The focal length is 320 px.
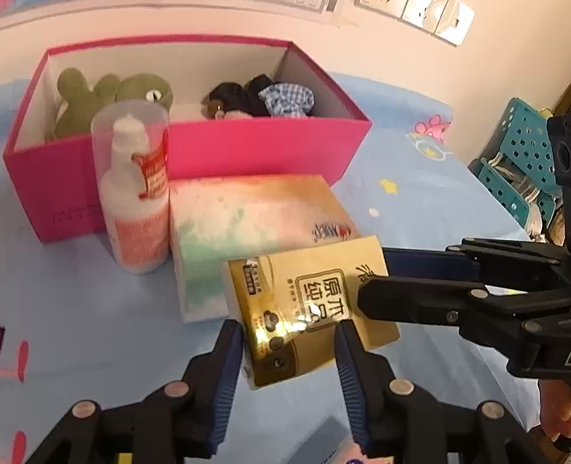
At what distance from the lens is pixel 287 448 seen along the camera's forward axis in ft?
0.51

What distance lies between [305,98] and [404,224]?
6.64 inches

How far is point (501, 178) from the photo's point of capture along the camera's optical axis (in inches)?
28.27

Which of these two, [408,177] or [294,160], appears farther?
[408,177]

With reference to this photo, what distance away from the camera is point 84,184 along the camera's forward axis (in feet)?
0.59

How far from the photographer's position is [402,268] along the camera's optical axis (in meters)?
0.15

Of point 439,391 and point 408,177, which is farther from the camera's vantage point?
point 408,177

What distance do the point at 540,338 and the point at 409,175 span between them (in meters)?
0.36

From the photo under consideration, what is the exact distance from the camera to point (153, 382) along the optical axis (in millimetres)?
162

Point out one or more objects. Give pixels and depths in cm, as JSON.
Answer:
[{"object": "pastel tissue box", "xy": [250, 215], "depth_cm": 19.5}, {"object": "yellow tissue pack", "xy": [301, 318], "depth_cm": 11.9}, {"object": "pink box", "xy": [199, 144], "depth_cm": 19.9}, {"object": "white bottle", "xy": [132, 195], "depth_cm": 15.5}, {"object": "green plush frog", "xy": [138, 92], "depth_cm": 25.0}, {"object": "bed", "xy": [45, 287], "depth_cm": 17.6}]

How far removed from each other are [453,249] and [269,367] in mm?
113

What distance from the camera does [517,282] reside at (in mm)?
138

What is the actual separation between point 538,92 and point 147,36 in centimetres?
99.8

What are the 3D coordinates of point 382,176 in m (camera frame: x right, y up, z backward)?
(0.121, 0.071, -0.378)

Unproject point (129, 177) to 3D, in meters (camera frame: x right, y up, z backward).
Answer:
(-0.079, 0.029, -0.146)

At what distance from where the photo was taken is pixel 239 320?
0.12m

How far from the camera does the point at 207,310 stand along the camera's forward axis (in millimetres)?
184

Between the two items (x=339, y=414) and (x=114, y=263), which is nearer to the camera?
(x=339, y=414)
